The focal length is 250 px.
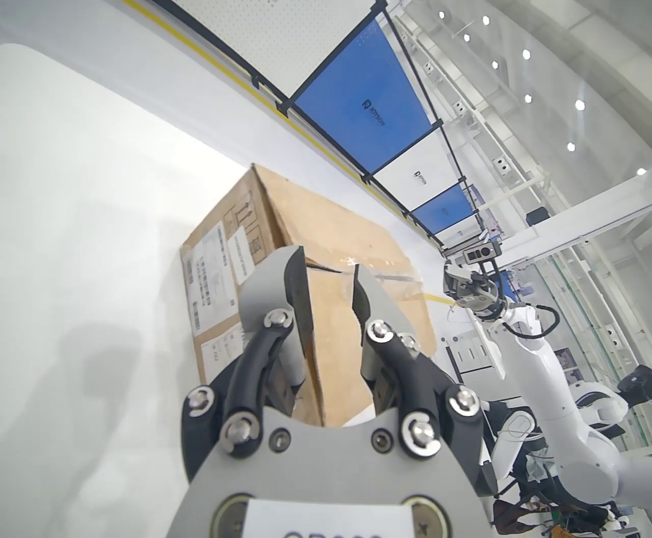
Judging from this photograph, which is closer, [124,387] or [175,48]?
[124,387]

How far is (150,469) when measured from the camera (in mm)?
203

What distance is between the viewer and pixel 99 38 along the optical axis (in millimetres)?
1023

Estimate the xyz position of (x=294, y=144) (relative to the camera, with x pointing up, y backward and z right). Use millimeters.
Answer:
(1141, -2190, -337)

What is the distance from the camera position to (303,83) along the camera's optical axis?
2116 millimetres

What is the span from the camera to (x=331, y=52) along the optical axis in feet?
6.346

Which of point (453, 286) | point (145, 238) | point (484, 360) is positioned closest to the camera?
point (145, 238)

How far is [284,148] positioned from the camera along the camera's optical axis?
2017mm

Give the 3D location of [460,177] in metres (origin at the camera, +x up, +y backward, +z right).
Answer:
(1.416, -3.663, 1.967)

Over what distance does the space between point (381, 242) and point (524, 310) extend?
1.103 feet

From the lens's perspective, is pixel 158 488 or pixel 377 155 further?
pixel 377 155

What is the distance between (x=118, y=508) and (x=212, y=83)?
7.036ft

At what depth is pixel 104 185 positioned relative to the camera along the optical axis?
268 mm

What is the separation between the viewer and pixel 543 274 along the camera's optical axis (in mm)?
5567

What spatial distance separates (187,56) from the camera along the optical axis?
149.2 cm

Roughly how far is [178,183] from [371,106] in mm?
2667

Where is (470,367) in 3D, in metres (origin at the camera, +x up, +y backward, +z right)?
(-1.132, -2.756, 1.597)

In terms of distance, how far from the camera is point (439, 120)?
2.751m

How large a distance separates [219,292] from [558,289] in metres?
7.429

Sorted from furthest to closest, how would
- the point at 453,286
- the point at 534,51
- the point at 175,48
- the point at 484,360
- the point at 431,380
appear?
the point at 534,51 > the point at 484,360 > the point at 175,48 > the point at 453,286 > the point at 431,380

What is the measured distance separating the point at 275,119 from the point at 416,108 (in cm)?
152.8

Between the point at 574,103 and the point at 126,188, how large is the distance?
6615 mm

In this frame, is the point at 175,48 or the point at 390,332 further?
the point at 175,48
